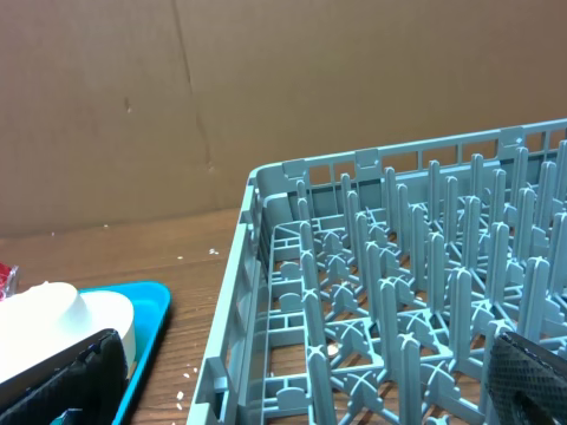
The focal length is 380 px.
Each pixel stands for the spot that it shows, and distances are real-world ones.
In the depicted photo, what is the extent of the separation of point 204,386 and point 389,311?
0.131 m

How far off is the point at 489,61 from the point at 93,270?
2.090 ft

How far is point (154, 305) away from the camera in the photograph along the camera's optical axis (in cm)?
43.7

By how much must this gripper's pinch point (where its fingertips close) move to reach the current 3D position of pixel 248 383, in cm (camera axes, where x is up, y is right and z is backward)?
(-7.8, -2.8, -15.9)

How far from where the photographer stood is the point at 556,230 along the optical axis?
313 mm

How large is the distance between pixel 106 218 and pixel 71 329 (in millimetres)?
393

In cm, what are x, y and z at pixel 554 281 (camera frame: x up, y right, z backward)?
(-6.2, 24.1, -32.4)

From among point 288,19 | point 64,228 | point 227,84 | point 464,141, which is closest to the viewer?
point 464,141

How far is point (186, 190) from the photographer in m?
0.651

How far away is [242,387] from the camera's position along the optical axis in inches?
9.72

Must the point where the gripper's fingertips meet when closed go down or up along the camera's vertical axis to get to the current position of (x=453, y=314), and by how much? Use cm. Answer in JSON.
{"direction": "down", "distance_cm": 4.0}

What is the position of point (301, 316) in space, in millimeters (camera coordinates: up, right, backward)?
(-99, 18, -362)

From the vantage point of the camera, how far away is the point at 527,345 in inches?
3.13

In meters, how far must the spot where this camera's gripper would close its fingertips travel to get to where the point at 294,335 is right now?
0.264

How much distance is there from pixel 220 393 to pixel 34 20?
577 mm

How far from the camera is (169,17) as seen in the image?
1.742 feet

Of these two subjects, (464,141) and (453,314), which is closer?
(453,314)

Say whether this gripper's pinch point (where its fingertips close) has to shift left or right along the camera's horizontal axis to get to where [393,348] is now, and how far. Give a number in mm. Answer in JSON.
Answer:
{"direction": "right", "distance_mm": 76}

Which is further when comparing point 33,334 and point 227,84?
point 227,84

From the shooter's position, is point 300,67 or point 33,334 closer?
point 33,334

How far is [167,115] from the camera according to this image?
1.947 ft

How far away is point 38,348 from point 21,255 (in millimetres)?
400

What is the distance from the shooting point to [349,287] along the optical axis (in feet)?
1.193

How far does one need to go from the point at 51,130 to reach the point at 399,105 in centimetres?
54.0

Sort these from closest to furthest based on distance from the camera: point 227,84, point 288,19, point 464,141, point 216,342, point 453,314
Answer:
point 216,342, point 453,314, point 464,141, point 288,19, point 227,84

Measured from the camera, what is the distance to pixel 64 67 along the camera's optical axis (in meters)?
0.570

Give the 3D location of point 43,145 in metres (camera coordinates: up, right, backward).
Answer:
(0.106, -0.380, -0.627)
